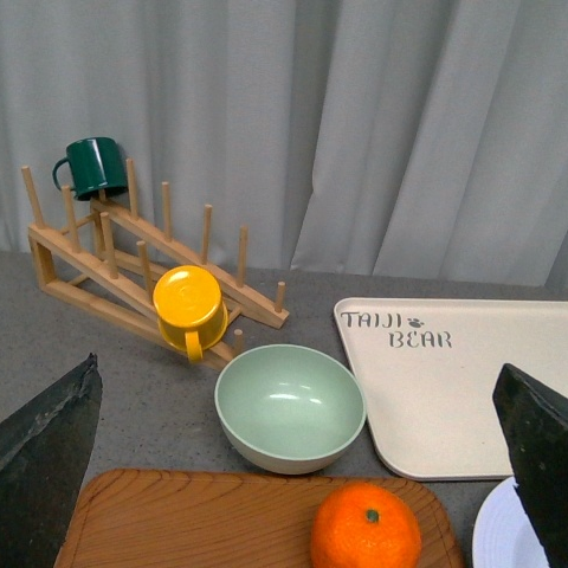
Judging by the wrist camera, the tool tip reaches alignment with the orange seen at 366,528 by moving down.
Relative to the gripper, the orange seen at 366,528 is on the right.
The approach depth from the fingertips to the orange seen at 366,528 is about 107 mm.
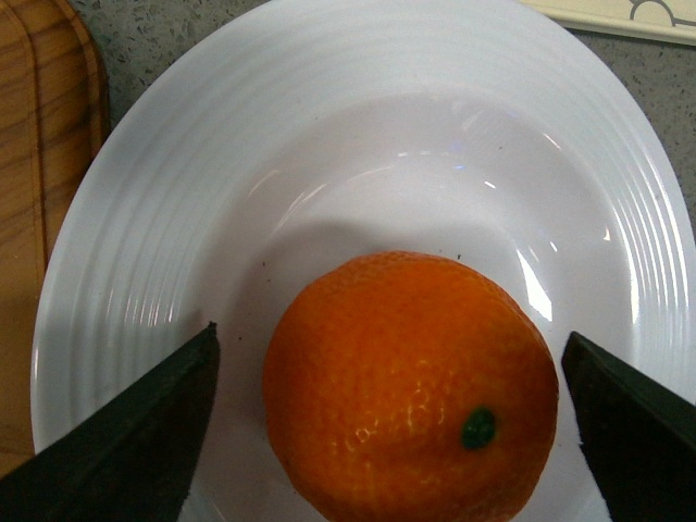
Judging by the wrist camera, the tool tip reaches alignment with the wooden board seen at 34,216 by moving up.
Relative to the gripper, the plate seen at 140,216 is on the left.
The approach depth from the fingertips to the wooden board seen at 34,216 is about 22 mm.
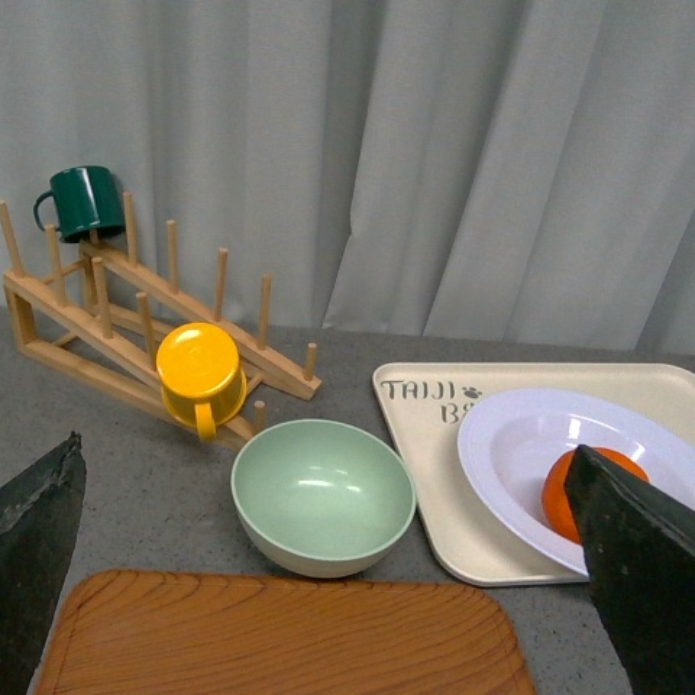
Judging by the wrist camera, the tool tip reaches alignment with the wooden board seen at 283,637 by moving down.
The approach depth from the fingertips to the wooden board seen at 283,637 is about 151 mm.
